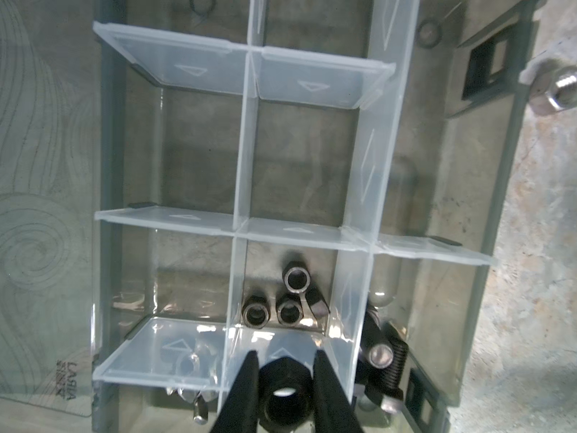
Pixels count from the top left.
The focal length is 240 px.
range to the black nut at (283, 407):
8.3 centimeters
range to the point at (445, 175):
16.8 centimeters
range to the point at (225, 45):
9.9 centimeters
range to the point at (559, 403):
19.1 centimeters
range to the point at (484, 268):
12.4 centimeters
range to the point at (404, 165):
16.6 centimeters
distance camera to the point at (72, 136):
15.5 centimeters
